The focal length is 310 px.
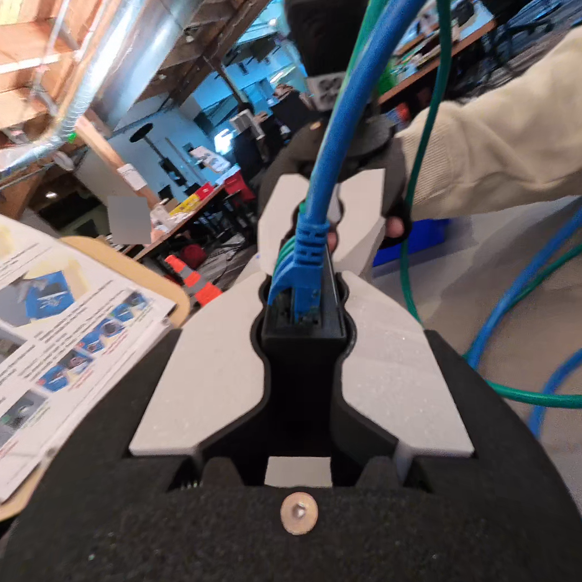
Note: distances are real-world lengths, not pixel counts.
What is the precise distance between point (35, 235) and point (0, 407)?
26.5 centimetres

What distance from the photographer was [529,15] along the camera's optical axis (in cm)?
342.6

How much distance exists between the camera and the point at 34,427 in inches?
13.94

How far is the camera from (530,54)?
2715mm

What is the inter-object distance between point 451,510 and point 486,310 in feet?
0.97

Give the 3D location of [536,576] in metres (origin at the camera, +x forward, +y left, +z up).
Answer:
(0.040, -0.034, -0.040)

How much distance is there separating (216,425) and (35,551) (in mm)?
32

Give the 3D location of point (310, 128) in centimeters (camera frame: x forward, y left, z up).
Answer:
(23.5, -1.6, 12.1)

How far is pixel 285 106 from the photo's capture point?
7.077 feet

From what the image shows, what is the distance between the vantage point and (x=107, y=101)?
5.10 meters

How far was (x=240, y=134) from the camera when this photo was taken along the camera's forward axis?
9.627 feet

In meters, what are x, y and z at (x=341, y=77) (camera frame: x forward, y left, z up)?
(0.201, -0.033, 0.137)

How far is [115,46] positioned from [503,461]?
533.1 cm

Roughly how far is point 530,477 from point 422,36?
2.56 metres

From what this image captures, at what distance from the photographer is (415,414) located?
0.219 feet

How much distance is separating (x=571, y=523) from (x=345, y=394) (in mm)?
43

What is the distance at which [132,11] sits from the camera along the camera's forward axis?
3.61 meters

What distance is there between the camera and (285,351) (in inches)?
3.35
